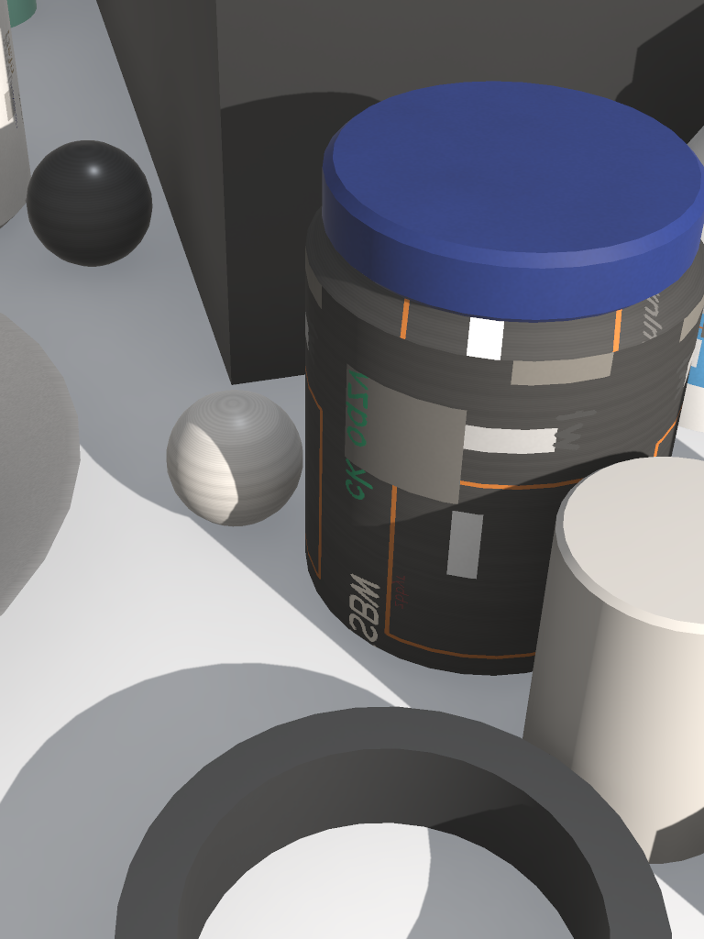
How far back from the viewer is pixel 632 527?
25.9cm

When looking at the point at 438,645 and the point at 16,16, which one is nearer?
the point at 438,645

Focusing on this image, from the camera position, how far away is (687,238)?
26.4cm

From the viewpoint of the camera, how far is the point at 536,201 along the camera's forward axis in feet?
0.872

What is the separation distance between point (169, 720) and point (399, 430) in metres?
0.087

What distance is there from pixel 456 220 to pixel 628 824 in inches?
4.83

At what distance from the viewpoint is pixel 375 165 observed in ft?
0.905

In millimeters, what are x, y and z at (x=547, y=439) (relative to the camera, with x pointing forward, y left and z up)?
(272, -38, 6)

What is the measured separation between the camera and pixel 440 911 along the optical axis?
274 millimetres

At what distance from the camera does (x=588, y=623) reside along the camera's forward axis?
0.252m

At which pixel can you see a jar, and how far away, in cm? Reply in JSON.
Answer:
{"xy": [486, 350], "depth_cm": 26.0}

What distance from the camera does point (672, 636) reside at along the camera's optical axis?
24.2cm

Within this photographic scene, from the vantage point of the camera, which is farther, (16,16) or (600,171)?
(16,16)

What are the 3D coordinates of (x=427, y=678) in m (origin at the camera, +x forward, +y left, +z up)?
(0.322, -0.017, -0.048)

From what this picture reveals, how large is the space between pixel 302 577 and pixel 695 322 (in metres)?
0.119

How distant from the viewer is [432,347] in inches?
10.33

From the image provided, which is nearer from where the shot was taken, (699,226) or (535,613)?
(699,226)

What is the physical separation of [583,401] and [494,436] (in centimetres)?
1.8
